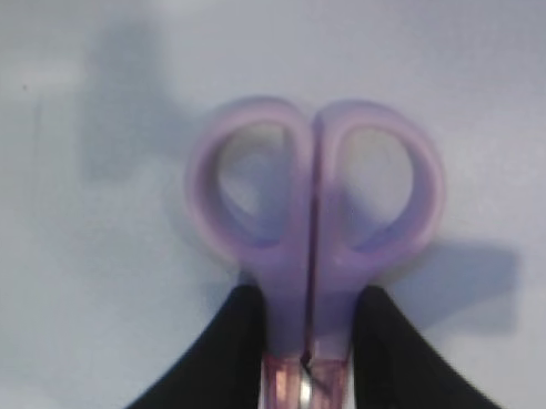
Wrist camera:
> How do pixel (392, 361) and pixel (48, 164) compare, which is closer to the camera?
pixel (392, 361)
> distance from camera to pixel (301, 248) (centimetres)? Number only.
10.9
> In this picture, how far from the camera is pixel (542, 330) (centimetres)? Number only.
11.9
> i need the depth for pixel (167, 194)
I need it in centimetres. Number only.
11.3
